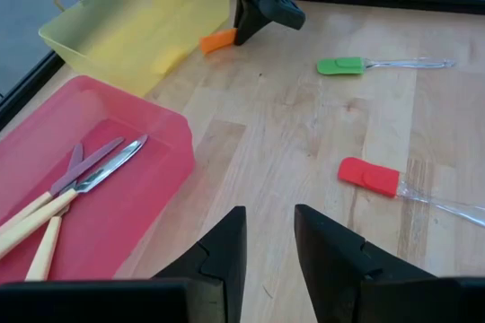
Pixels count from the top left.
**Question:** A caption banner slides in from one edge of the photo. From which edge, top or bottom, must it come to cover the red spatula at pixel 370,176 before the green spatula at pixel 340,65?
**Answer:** Bottom.

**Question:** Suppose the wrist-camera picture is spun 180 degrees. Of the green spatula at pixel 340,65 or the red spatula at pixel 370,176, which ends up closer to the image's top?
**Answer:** The red spatula.

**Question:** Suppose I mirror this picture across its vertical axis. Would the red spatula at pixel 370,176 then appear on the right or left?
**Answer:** Left.

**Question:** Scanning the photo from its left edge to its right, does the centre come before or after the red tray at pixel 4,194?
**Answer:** After.

